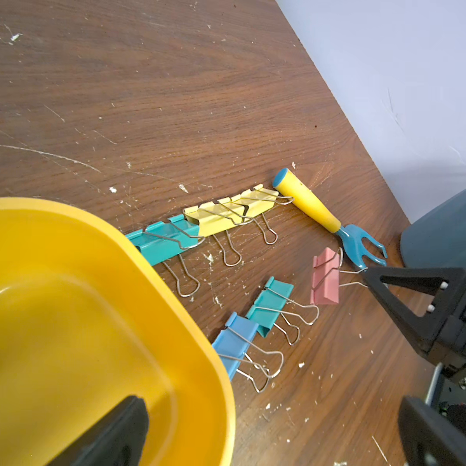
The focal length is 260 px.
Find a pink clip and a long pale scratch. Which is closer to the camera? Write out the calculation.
Pink clip: at (326, 263), depth ≈ 27.9 cm
Long pale scratch: at (88, 166), depth ≈ 20.2 cm
Depths: 20.2 < 27.9
Closer: long pale scratch
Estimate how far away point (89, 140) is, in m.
0.210
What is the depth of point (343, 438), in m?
0.252
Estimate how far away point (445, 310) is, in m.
0.190
